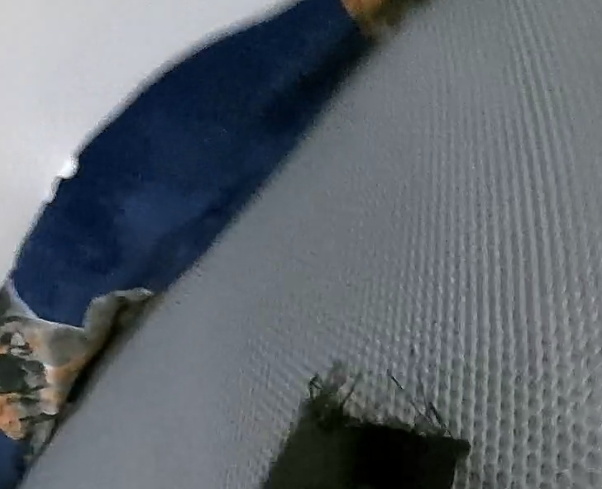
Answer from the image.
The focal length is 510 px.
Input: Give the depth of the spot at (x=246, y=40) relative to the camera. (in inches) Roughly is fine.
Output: 14
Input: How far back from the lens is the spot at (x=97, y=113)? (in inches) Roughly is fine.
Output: 17
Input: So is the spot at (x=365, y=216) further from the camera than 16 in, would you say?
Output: no
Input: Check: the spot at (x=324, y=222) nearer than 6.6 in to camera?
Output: no
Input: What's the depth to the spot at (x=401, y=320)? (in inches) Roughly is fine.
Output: 8
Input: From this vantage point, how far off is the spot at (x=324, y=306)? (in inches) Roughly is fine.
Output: 10
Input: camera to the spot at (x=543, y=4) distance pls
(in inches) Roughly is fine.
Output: 9
